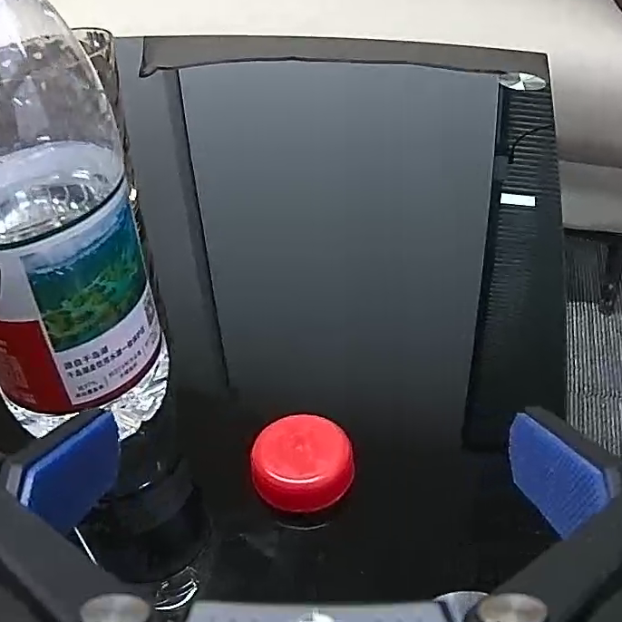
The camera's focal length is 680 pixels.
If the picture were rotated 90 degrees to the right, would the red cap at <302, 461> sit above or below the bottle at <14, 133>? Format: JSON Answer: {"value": "below"}
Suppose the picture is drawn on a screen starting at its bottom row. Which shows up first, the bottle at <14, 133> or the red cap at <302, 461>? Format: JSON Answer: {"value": "the red cap"}
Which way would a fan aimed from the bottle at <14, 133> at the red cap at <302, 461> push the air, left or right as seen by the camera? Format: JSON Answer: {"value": "right"}
